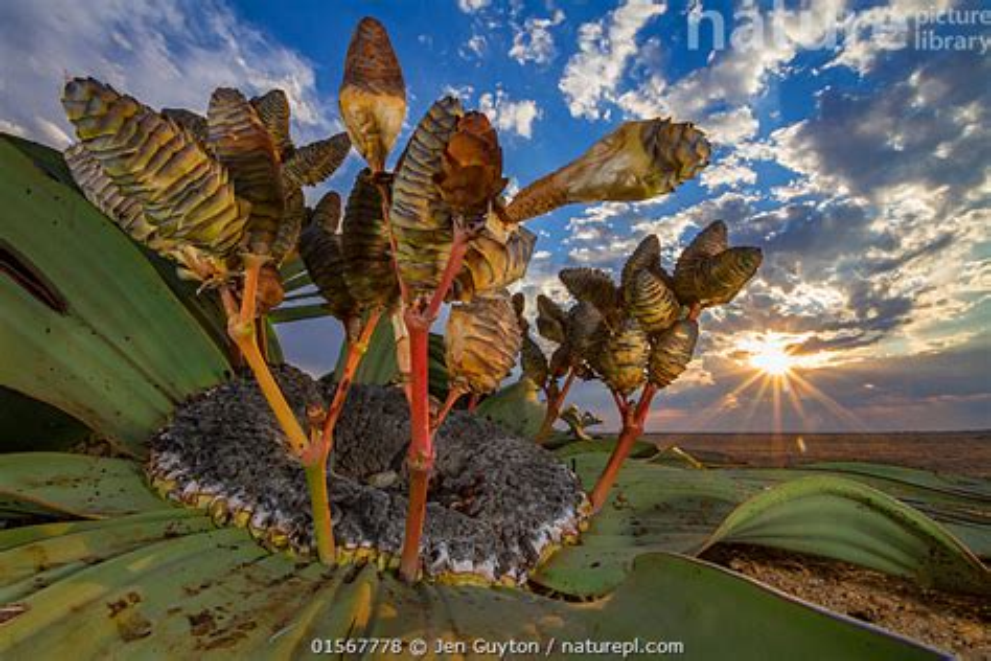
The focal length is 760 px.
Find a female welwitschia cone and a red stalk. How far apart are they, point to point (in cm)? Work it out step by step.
Female welwitschia cone: at (423, 201), depth ≈ 23.5 cm
Red stalk: at (421, 406), depth ≈ 27.8 cm
Offset in the image plane ≈ 6.8 cm
Depth offset = 27.8 - 23.5 = 4.3 cm
Total distance = √(offset in the image plane² + depth offset²) = √(6.8² + 4.3²) = 8.0 cm
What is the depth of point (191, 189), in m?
0.234
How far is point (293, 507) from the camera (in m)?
0.336
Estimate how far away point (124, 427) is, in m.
0.415
